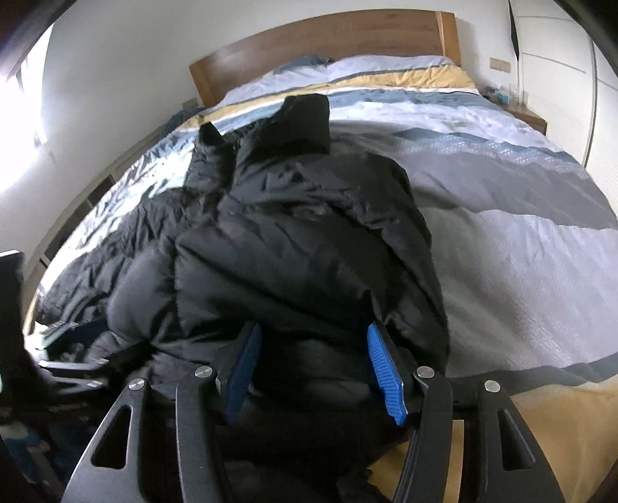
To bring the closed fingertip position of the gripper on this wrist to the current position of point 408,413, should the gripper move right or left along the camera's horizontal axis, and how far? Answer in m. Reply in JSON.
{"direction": "right", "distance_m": 0.027}

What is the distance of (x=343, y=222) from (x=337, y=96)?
0.912 m

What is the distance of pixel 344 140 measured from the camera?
42.2 cm

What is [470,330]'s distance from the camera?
15.1 cm

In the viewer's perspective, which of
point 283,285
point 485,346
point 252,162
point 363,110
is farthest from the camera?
point 363,110

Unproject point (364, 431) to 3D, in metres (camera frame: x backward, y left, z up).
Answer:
(-0.089, -0.023, -0.079)

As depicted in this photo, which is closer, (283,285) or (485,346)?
(283,285)

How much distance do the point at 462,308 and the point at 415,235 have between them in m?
0.085

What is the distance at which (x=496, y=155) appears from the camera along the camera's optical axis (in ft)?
0.985

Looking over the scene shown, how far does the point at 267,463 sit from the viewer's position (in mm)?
83

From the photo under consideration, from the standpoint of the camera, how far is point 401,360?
0.078m

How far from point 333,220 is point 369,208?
0.027 meters

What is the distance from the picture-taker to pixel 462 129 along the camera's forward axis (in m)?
0.390

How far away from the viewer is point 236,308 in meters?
0.118

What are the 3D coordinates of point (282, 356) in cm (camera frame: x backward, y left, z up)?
(-11.0, 1.6, -4.6)

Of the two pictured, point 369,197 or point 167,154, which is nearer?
point 369,197

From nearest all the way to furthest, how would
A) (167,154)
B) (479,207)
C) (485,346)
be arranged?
(485,346) < (479,207) < (167,154)

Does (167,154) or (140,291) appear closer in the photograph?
(140,291)

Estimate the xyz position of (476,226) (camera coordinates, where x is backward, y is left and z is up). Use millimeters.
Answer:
(-214, -177, 40)

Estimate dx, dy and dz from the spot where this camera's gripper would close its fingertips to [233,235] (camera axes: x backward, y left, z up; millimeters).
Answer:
(-2, 48, 52)

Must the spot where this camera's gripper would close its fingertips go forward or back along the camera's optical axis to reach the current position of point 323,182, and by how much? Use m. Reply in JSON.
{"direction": "forward", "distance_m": 0.044}

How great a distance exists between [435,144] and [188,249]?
0.418 meters

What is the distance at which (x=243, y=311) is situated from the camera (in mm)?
118

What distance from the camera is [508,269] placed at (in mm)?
170

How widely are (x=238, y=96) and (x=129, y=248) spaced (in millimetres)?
1392

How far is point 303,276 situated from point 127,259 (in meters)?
0.314

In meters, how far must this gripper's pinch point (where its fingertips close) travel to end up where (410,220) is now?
0.090
